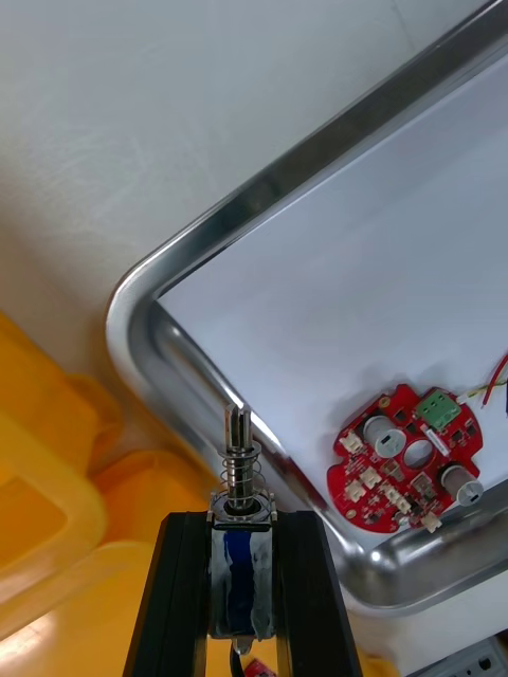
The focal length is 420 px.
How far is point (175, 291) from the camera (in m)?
0.185
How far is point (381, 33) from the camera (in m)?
0.159
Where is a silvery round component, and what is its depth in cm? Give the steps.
Pixel: (381, 436)
Edges: (366, 423), (400, 451)
Apparent size = √((400 - 366)² + (451 - 423)²) = 44 px
Actual size ≈ 2.0 cm
Depth = focal length × actual size / apparent size = 420 × 2.0 / 44 = 19.1 cm
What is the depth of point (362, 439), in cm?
21.2
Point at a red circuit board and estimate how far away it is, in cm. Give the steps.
Pixel: (370, 506)
Edges: (351, 523), (455, 397)
Apparent size = √((455 - 351)² + (523 - 397)²) = 163 px
Actual size ≈ 9.0 cm
Depth = focal length × actual size / apparent size = 420 × 9.0 / 163 = 23.2 cm
